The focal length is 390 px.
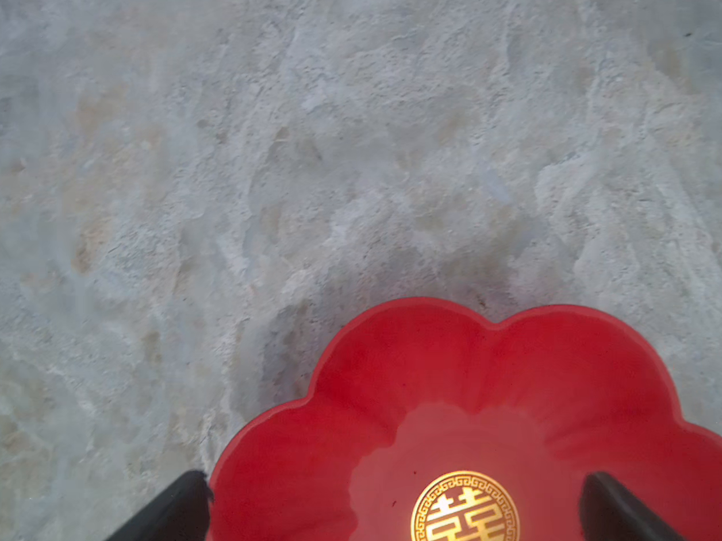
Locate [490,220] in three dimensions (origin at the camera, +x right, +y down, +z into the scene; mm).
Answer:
(72, -26, 209)

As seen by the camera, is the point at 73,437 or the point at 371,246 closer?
the point at 371,246

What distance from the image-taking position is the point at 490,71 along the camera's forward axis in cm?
20.9

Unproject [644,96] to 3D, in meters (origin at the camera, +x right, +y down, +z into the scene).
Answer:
(0.157, -0.090, 0.198)

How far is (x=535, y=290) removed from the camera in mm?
206

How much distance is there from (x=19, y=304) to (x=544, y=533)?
32.4 centimetres

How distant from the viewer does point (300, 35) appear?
0.223m

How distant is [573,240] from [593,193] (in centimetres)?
2.7

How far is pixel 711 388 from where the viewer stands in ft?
0.636

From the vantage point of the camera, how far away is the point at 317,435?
192 millimetres

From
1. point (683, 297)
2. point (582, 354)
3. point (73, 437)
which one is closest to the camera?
point (582, 354)

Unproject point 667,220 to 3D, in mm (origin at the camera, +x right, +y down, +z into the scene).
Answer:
(169, -26, 196)

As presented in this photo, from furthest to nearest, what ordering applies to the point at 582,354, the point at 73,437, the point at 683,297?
1. the point at 73,437
2. the point at 683,297
3. the point at 582,354

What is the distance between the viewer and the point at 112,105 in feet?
0.781

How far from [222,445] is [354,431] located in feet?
0.264

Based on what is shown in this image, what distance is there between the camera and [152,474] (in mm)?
236

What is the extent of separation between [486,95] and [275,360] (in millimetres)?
183

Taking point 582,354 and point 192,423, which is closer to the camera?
point 582,354

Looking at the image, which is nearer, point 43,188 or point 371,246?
point 371,246

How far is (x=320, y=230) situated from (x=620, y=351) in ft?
0.524

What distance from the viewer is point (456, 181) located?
0.212m

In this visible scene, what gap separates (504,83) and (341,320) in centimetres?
15.4

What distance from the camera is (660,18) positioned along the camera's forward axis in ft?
0.645
